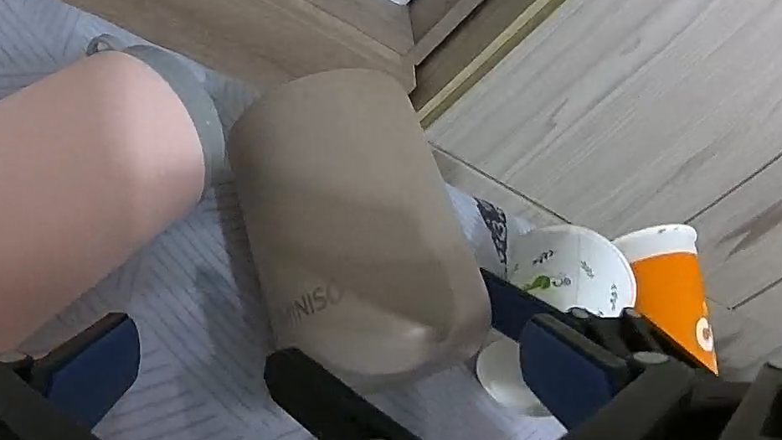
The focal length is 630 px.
1. In three-dimensional space, how far apart are the orange paper cup at pixel (669, 278) and the white floral paper cup at pixel (568, 273)?
approx. 0.097 meters
2. I'm trying to figure out if the white floral paper cup at pixel (568, 273) or the cabinet door is closer to the camera. Which?
the white floral paper cup
3. For the taupe cup at pixel (359, 235), is its width over 0.03 meters? Return a boolean.
true
4. How long does the taupe cup at pixel (359, 235) measure from end to end?
approx. 0.104 meters
5. Give the depth of the pink cup at pixel (23, 203) relative to the camera.
approx. 0.137 meters
